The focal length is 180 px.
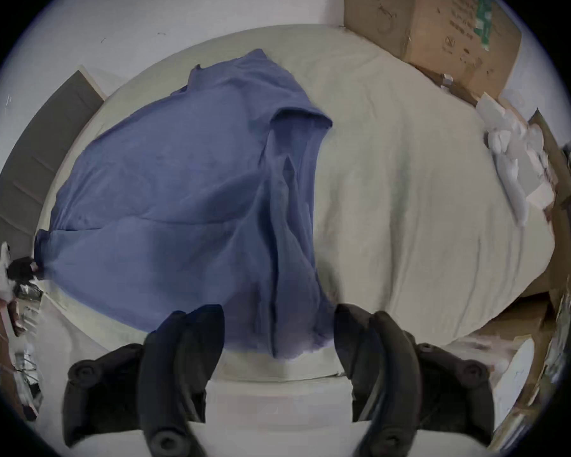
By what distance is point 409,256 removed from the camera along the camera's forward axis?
13.9 cm

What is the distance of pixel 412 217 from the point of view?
5.88 inches

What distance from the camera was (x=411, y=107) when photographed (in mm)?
204

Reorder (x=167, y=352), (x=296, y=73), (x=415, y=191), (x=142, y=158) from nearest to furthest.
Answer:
(x=167, y=352) → (x=415, y=191) → (x=142, y=158) → (x=296, y=73)

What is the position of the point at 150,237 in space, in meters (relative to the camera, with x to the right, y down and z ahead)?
(-0.156, 0.010, 0.170)

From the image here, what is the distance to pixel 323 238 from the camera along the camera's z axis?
146mm

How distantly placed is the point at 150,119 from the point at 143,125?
14mm

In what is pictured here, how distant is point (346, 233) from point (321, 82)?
249mm

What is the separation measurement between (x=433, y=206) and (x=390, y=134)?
10.3 centimetres

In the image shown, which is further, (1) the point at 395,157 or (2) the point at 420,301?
(1) the point at 395,157

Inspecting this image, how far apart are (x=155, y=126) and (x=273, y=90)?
0.193m

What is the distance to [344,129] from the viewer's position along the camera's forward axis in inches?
7.29

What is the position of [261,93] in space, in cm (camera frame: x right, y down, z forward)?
(-3.4, -20.4, 22.3)

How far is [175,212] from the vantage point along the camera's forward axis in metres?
0.176

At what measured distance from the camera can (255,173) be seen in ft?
0.622

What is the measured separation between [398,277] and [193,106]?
34.5 centimetres

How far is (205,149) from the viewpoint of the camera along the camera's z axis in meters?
0.197

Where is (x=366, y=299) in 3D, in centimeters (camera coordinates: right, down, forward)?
(6.7, 5.7, 13.1)

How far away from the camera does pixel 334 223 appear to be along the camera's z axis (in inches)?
5.92

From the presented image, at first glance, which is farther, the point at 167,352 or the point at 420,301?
the point at 420,301

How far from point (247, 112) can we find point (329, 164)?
0.144m

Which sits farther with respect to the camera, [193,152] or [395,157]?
[193,152]

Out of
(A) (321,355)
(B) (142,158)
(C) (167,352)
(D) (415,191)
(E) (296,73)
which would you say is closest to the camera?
(C) (167,352)
